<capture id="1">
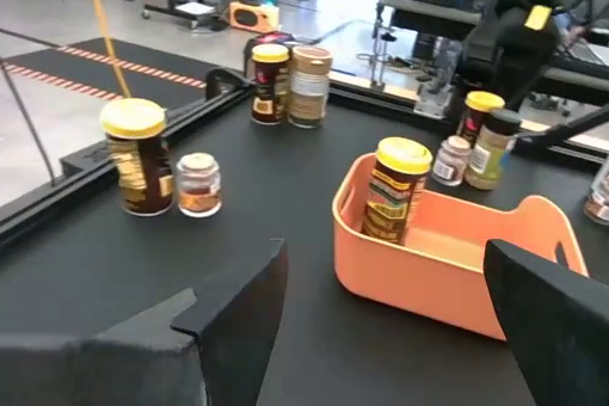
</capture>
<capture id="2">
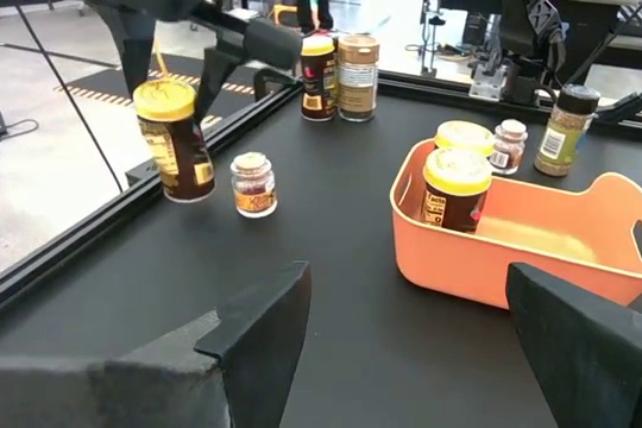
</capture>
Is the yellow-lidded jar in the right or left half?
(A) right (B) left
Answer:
A
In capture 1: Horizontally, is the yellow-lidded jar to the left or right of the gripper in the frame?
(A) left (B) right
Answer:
B
